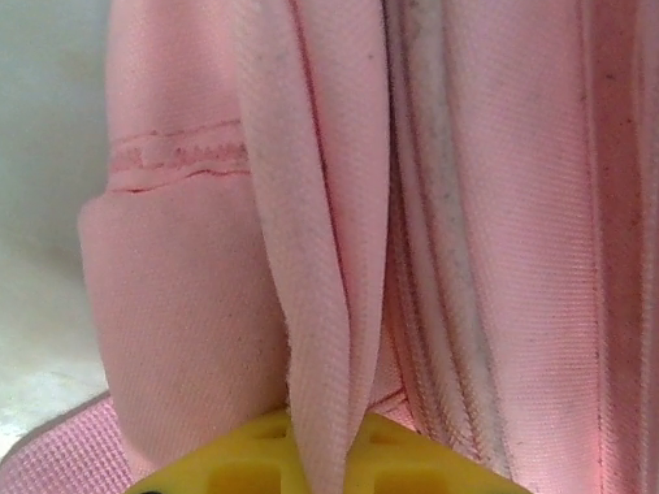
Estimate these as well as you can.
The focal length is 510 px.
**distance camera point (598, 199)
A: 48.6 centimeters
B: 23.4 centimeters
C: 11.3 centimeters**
C

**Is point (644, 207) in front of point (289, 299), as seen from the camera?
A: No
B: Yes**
A

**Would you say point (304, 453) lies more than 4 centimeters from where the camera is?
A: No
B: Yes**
B

